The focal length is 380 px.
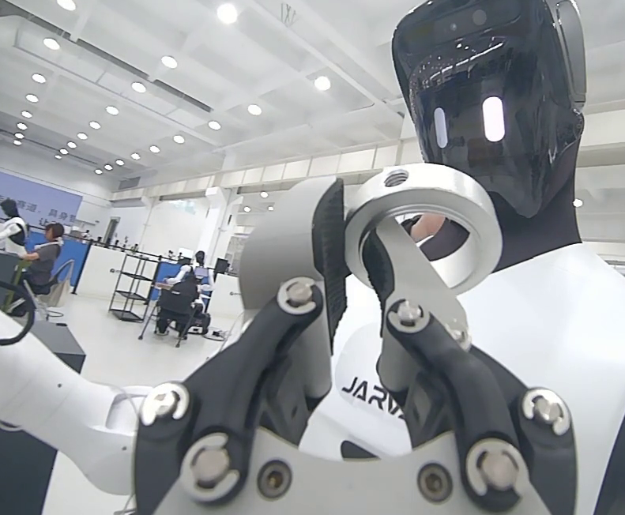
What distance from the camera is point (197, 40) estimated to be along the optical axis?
17.665 ft

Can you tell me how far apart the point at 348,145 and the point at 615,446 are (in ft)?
23.747

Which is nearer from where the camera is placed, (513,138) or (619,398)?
(619,398)

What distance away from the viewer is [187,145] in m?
7.876

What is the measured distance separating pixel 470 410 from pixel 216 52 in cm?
647.4

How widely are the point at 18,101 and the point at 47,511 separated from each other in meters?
7.702

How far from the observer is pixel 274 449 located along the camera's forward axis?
70 millimetres

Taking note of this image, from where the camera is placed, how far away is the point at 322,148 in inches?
290.16

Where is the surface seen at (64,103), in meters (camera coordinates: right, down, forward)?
(-4.592, -2.837, 7.008)

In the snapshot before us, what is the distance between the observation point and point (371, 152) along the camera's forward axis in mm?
6993

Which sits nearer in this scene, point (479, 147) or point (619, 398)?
point (619, 398)

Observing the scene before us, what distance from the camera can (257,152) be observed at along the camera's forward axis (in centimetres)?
785.3

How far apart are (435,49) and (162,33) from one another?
648.4cm

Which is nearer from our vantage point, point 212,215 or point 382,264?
point 382,264

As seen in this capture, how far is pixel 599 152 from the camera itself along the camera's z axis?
4.823m

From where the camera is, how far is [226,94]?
6480mm

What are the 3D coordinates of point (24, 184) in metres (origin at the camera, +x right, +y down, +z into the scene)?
(-4.829, -1.219, 6.532)
